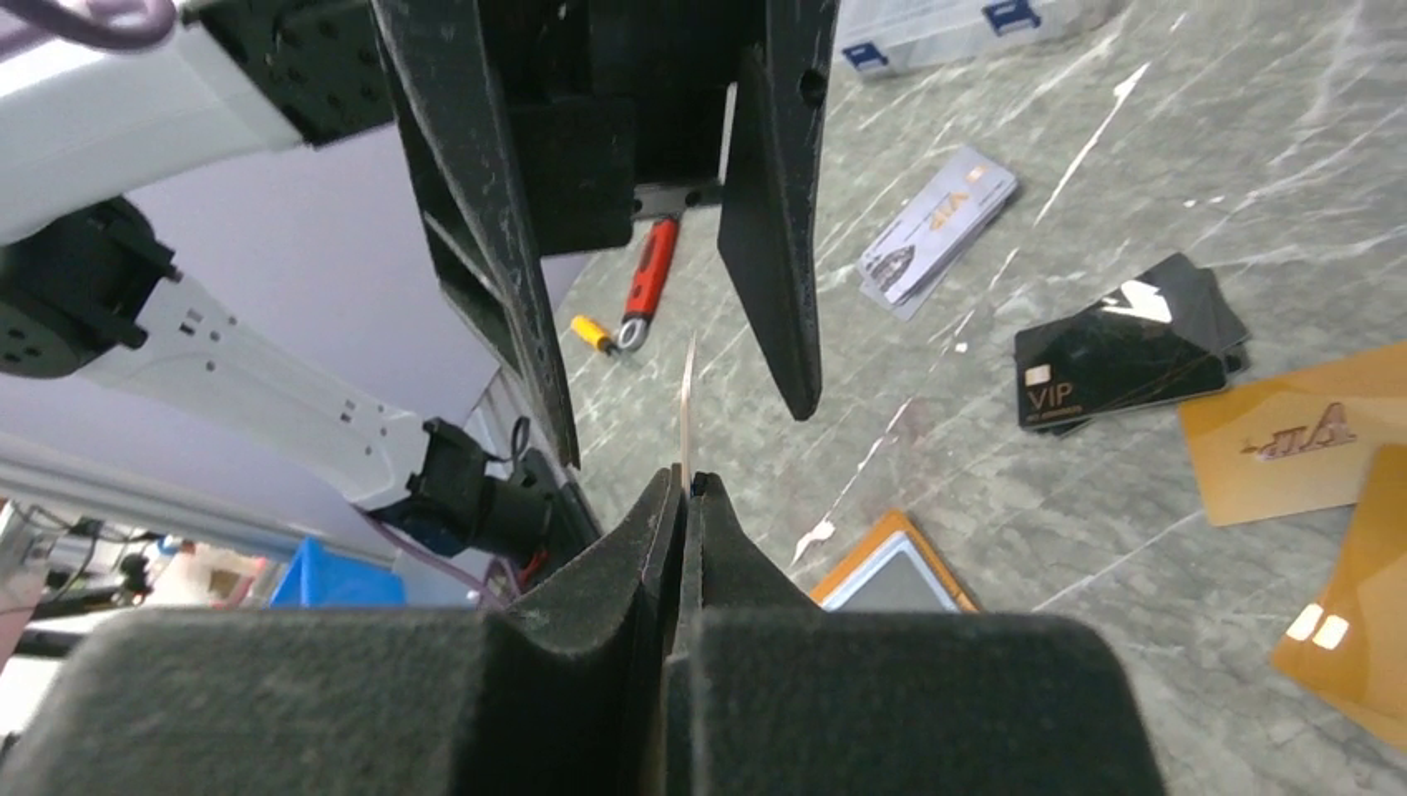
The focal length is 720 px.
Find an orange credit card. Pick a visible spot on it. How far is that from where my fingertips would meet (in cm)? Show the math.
Where the fingertips would meet: pixel (688, 485), depth ≈ 14.9 cm
Orange credit card: pixel (1286, 435), depth ≈ 26.4 cm
Forward = object depth - fingertip depth = 26.4 - 14.9 = 11.5 cm
Right of the fingertips ≈ 21.7 cm
Down from the fingertips ≈ -0.4 cm
Total distance = √(forward² + right² + down²) = √(11.5² + 21.7² + (-0.4)²) = 24.6 cm
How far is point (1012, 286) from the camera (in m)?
0.380
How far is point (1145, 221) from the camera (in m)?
0.340
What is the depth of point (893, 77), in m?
0.533
